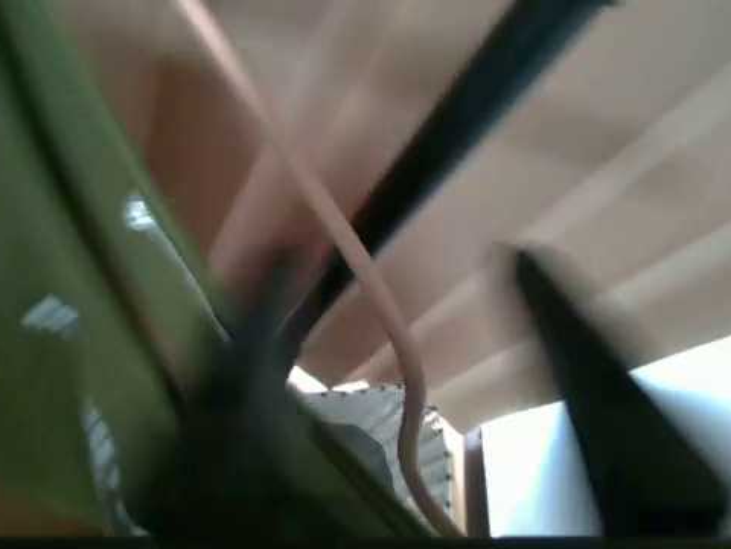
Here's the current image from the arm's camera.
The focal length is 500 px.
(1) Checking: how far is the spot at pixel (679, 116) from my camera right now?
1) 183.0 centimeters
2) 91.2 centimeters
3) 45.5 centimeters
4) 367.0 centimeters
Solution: 3)
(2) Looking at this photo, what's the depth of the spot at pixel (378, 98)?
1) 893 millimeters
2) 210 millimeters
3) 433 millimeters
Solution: 3)
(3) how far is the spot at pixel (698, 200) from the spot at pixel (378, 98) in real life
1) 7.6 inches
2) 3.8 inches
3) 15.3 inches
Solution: 3)
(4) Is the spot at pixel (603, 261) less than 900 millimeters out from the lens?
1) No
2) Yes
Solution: 2)
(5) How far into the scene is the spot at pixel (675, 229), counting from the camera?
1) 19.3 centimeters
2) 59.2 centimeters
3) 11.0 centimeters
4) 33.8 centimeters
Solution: 2)
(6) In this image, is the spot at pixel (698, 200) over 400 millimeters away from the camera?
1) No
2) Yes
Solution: 2)
